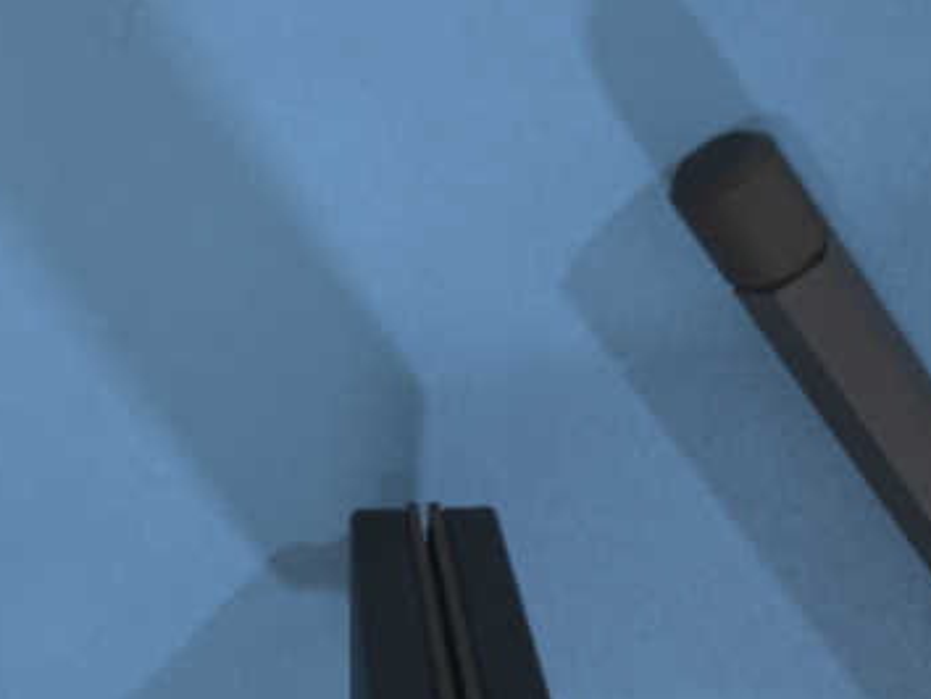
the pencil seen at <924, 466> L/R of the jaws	Right
